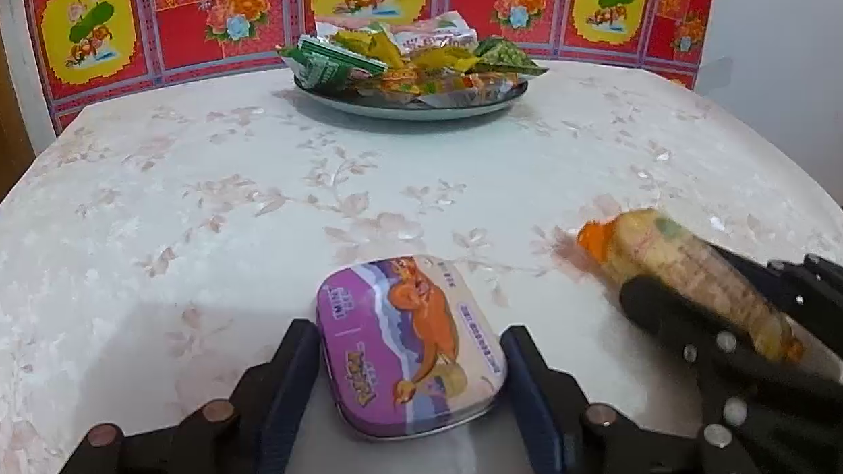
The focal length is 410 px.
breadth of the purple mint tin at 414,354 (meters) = 0.05
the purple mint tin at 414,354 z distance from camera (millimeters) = 105
